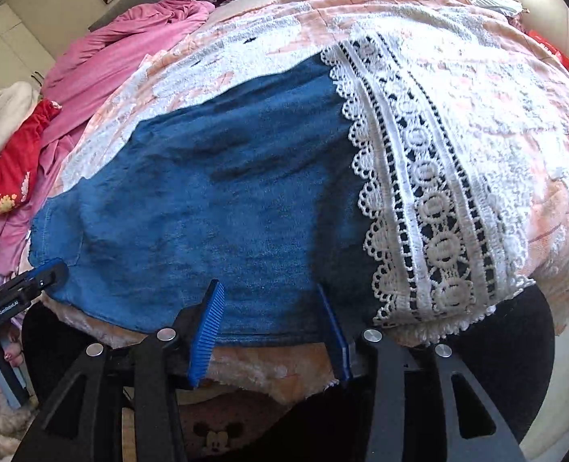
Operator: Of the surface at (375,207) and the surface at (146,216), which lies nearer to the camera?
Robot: The surface at (375,207)
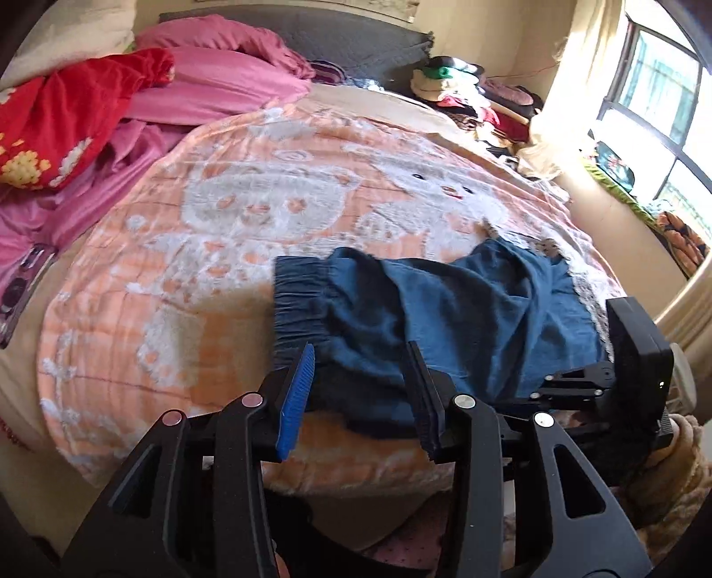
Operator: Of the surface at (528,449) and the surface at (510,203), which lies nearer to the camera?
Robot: The surface at (528,449)
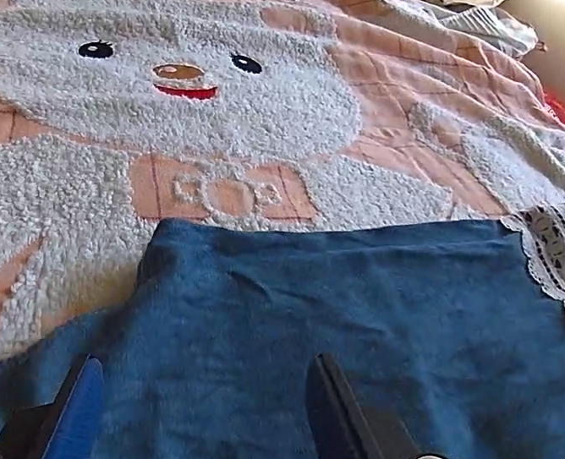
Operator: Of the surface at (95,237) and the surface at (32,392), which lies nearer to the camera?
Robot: The surface at (32,392)
